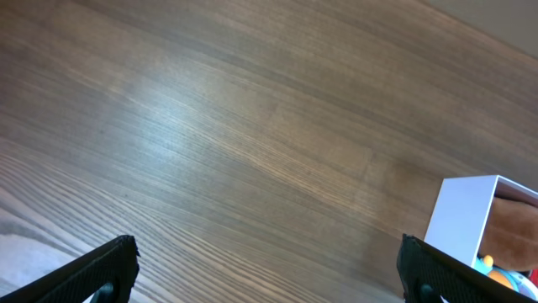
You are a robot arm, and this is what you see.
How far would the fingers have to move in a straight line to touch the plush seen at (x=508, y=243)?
My estimate: 39.3 centimeters.
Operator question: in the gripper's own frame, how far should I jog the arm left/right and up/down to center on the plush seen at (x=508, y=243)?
Go 29.9 centimeters to the right and 17.8 centimeters down.
